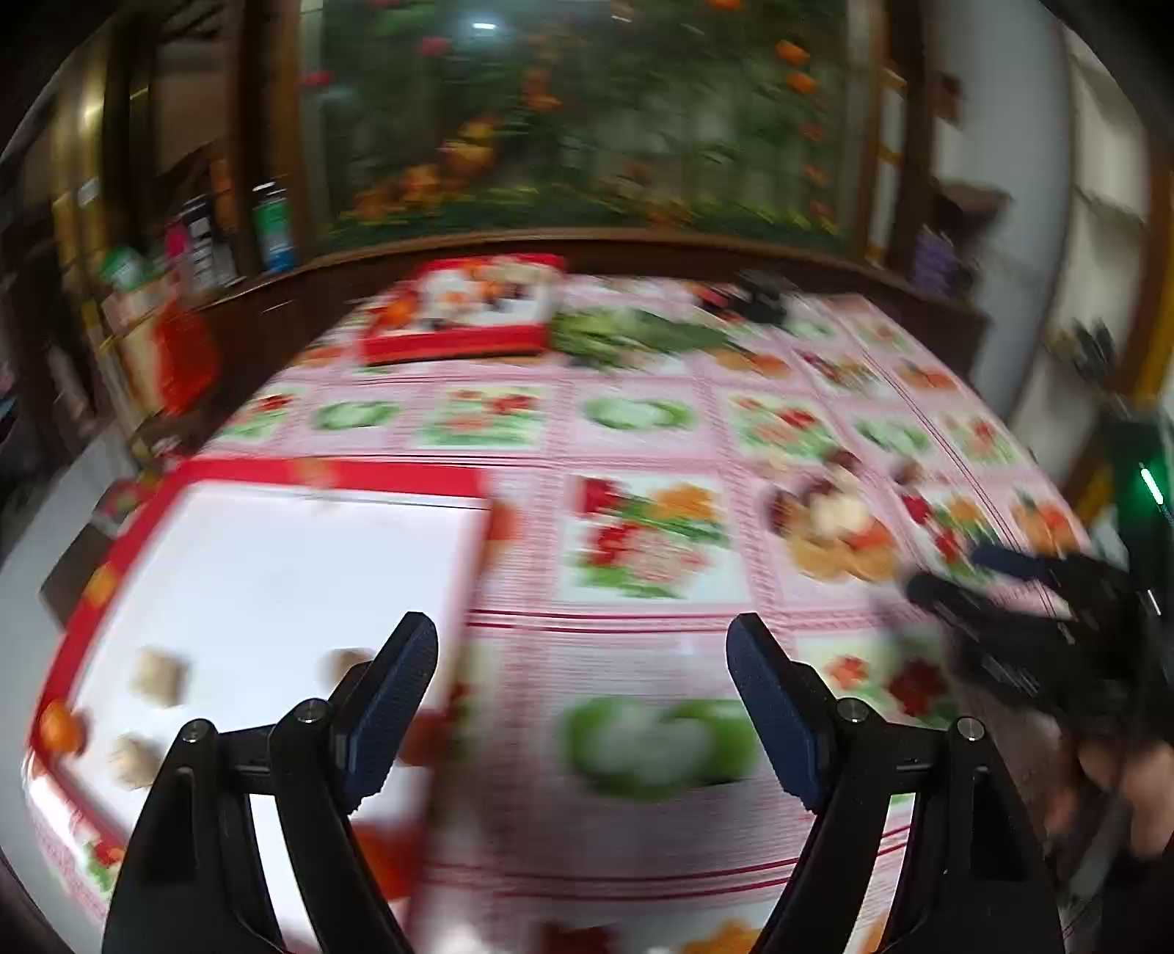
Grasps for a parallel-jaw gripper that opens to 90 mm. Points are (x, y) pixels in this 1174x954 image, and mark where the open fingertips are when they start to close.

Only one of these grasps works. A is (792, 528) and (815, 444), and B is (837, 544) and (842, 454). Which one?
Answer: B

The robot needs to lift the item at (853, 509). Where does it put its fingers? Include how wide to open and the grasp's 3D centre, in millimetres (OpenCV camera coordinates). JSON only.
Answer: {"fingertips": [[830, 545], [858, 466]], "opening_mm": 85, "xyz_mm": [154, 2, 231]}

